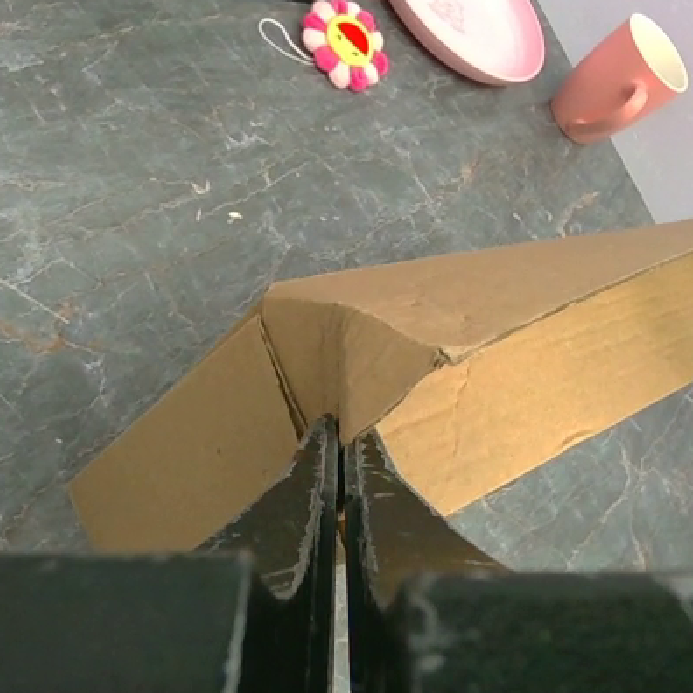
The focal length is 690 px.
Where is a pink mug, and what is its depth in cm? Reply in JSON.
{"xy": [634, 72], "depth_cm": 58.9}
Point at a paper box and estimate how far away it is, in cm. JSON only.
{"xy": [650, 294], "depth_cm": 26.9}
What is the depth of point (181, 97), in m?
0.41
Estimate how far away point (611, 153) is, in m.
0.72
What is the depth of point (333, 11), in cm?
49.7
